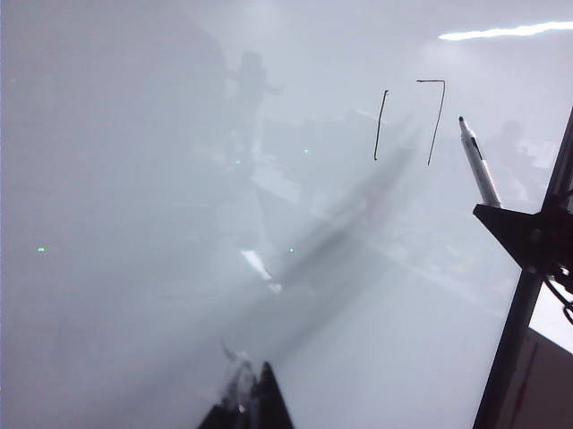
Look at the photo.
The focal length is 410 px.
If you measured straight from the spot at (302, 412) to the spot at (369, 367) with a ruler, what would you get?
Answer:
Around 99mm
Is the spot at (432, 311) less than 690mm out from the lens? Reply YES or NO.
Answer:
YES
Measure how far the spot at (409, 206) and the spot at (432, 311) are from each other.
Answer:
Around 175mm
